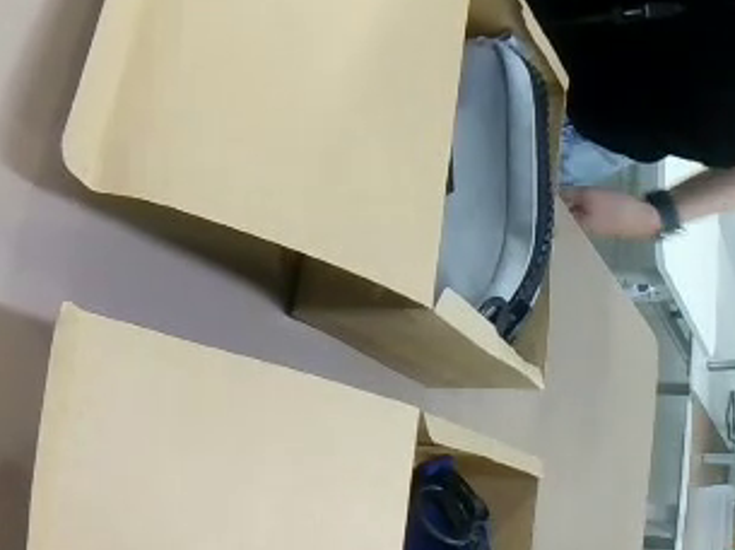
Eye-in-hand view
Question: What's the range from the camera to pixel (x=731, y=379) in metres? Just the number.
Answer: 2.429

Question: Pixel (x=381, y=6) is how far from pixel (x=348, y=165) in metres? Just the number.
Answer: 0.091

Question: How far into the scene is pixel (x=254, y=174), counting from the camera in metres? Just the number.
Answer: 0.373

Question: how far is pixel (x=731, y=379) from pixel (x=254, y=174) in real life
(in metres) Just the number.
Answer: 2.370

